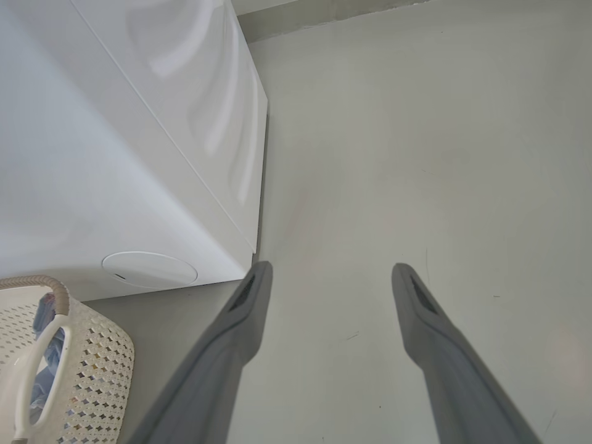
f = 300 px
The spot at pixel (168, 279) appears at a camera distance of 40.4 cm.
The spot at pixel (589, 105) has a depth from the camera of 39.4 cm.
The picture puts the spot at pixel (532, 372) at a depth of 26.2 cm.
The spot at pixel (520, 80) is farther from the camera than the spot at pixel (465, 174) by 6.2 cm.
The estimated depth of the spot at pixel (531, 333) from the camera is 27.8 cm.
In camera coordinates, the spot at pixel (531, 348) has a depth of 27.2 cm.
